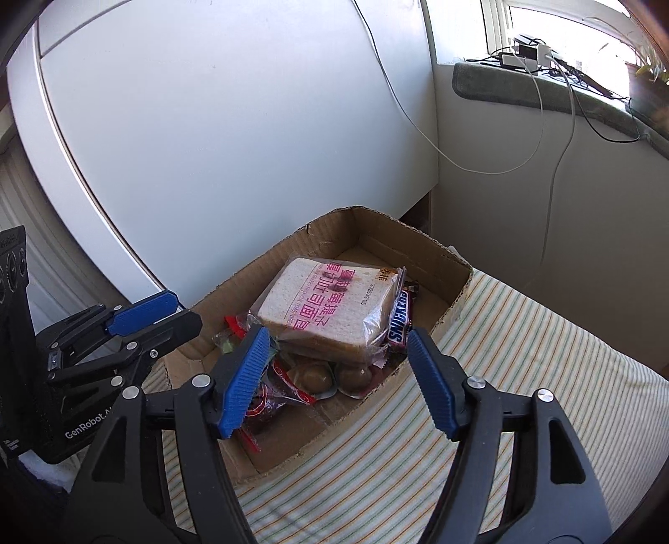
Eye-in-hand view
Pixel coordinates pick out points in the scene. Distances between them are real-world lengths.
The vector from pixel [469, 114] to pixel [383, 356] has a length of 0.508 metres.
Pixel [225, 367] and pixel [524, 292] differ in depth, and the closer of them is pixel [225, 367].
Pixel [422, 448] has a depth from the camera of 0.155 metres.
